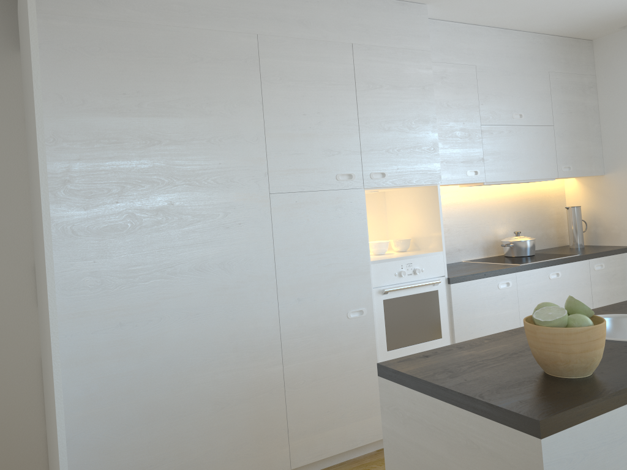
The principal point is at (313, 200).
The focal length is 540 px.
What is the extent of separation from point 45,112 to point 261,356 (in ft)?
5.08

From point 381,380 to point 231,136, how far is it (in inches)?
60.9

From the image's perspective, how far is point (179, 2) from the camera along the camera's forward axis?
268 cm

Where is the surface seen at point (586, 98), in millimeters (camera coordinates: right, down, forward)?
(2279, -853, 4528)

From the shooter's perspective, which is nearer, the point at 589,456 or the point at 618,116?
the point at 589,456

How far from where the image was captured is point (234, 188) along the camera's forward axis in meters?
2.77

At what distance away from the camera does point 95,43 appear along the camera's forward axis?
2481 mm

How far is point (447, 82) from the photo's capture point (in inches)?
149

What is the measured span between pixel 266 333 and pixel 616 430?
1.80m

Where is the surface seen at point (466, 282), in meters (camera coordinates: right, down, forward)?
(0.99, 0.53, 3.50)

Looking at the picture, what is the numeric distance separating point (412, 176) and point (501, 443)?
86.4 inches

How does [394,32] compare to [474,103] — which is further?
[474,103]

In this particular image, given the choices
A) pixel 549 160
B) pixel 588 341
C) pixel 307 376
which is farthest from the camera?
pixel 549 160

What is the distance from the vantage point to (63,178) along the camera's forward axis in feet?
7.84

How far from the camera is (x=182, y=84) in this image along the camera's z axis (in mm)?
2667

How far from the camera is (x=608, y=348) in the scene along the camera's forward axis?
166 cm

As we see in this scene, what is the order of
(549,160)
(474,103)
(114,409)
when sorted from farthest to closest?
(549,160), (474,103), (114,409)

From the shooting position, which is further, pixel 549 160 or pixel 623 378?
pixel 549 160

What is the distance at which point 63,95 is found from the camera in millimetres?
2404

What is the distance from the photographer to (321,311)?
9.75 feet

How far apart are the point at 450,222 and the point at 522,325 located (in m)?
0.93

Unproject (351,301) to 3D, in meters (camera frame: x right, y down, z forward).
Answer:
(0.22, 0.57, 3.07)

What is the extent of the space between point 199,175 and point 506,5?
237cm
